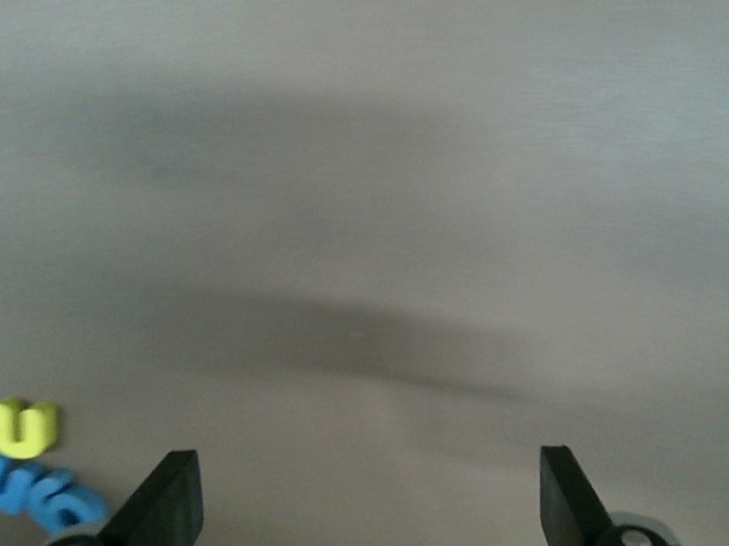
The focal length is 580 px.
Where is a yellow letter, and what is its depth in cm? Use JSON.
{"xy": [21, 433], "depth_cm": 24.7}
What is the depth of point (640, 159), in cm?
20.9
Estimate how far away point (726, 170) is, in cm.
20.8
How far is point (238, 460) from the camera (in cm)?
24.7
